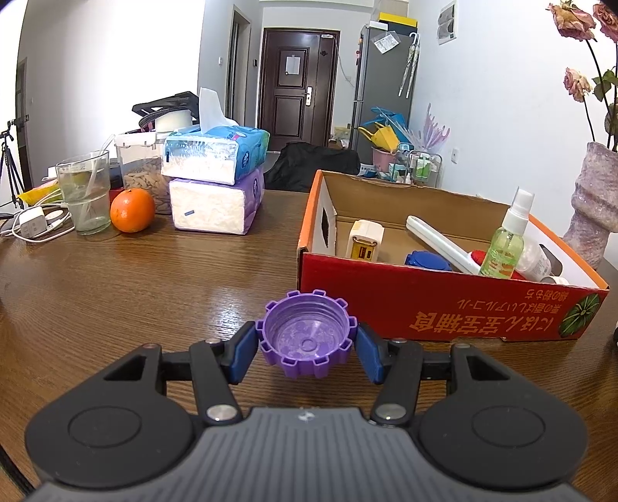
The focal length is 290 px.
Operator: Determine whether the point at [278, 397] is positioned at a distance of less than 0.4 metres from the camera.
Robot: yes
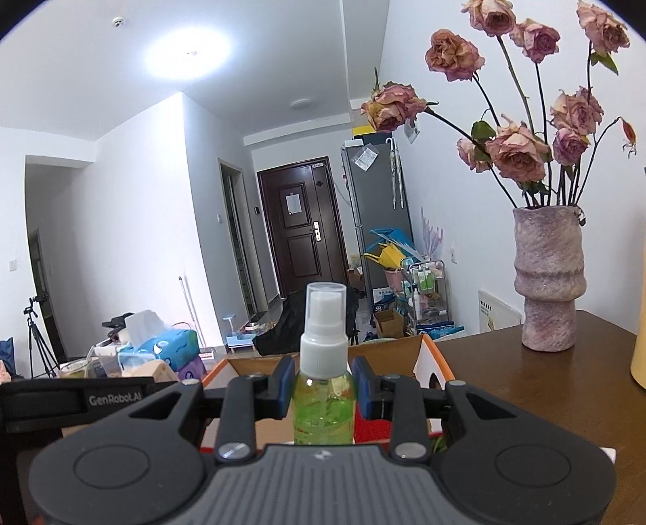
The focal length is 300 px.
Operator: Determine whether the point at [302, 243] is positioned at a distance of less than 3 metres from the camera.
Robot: no
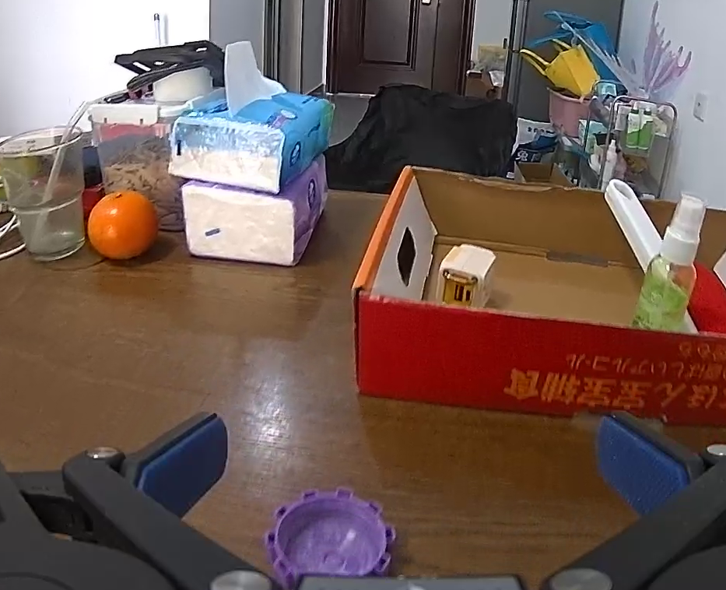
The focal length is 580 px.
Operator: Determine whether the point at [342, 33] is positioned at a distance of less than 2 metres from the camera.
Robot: no
